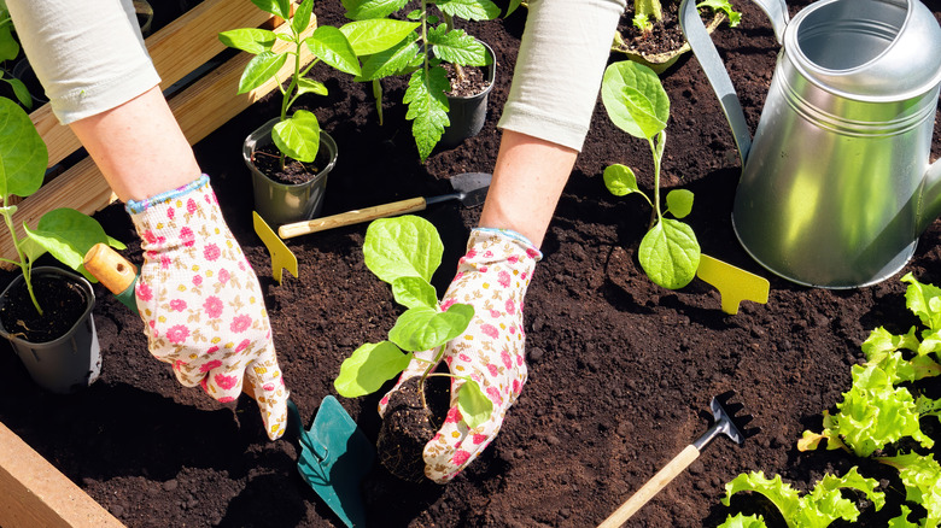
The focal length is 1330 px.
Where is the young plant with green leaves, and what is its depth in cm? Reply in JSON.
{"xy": [649, 123], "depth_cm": 104.1}
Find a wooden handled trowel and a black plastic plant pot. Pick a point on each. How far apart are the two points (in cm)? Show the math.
Wooden handled trowel: pixel (461, 192), depth: about 114.1 cm
Black plastic plant pot: pixel (286, 193), depth: about 107.8 cm
Offset in the image plane: about 14.1 cm
Depth offset = 114.1 - 107.8 = 6.3 cm
Straight-line distance = sqrt(offset in the image plane^2 + depth offset^2) = sqrt(14.1^2 + 6.3^2) = 15.4 cm
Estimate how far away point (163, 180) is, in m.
0.92
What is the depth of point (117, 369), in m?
1.05
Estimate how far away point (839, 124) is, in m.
0.99
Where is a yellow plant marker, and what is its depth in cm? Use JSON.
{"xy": [275, 248], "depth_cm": 106.4}
